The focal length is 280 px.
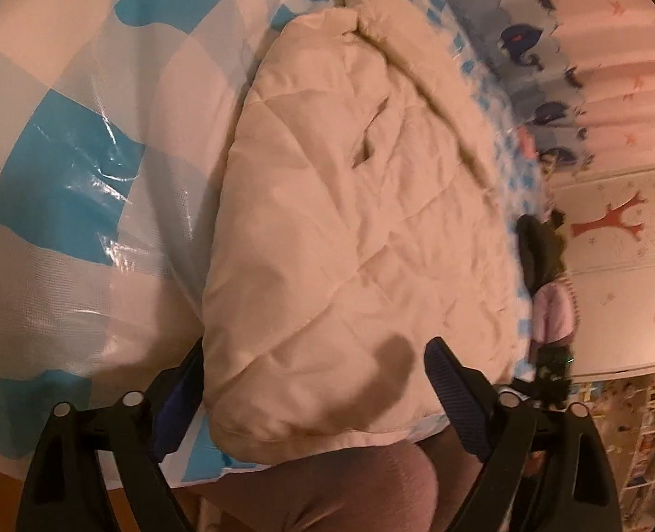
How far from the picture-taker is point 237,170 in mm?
97

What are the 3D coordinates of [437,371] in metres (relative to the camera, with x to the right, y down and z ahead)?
(0.045, 0.043, 0.103)

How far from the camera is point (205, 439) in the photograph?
0.100m

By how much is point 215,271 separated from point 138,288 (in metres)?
0.029

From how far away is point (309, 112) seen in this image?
0.377ft

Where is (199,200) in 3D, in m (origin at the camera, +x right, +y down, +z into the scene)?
(-0.047, -0.024, 0.096)

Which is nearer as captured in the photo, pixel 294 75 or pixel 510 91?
pixel 294 75

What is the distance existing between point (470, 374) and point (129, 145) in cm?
14.6

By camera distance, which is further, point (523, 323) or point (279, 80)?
point (523, 323)

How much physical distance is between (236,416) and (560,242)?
1710 millimetres

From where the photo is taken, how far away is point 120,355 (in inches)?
2.91

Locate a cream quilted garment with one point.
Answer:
(344, 221)

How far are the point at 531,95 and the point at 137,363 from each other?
147.4cm

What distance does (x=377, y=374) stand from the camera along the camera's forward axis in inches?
4.56

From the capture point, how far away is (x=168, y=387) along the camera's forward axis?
0.070m

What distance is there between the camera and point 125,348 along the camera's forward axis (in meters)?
0.076

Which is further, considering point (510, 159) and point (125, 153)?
point (510, 159)

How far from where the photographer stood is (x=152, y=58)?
0.078m
